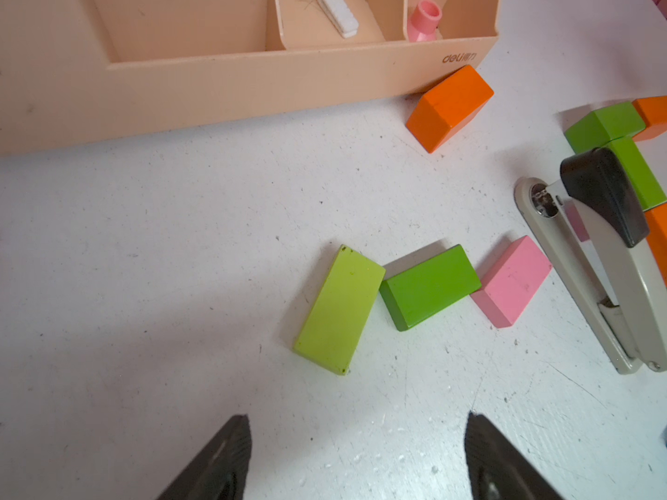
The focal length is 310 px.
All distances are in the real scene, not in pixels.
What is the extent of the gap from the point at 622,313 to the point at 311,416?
215 mm

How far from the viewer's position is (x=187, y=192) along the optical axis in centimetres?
17.9

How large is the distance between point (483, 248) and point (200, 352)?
186 millimetres

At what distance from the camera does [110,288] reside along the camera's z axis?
6.14 inches

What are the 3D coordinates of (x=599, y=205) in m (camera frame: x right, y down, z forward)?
(0.172, -0.027, 0.190)

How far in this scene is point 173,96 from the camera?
6.44 inches

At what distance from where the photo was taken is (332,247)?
189 millimetres

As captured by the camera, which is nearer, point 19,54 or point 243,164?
point 19,54

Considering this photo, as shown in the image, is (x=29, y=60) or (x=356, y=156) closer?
(x=29, y=60)

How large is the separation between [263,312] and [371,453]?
0.290 ft

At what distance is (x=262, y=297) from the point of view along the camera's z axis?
17.0 centimetres

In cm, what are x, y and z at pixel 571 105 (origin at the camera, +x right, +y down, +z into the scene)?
(23.4, -13.3, 29.3)

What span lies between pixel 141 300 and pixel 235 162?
0.282ft

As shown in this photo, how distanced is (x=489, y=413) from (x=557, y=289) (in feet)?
0.343

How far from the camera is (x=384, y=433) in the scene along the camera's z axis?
0.532 ft

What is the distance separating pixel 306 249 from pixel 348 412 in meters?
0.086

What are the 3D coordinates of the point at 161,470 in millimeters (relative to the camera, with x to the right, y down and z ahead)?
(-73, 89, 138)

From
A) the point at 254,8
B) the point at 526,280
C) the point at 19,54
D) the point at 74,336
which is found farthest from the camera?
the point at 526,280

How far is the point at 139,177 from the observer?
0.176 meters

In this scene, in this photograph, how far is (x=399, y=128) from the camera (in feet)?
0.755

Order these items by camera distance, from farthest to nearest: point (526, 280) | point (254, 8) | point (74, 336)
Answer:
point (526, 280) > point (254, 8) > point (74, 336)

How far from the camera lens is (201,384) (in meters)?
0.151

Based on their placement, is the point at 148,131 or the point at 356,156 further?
the point at 356,156
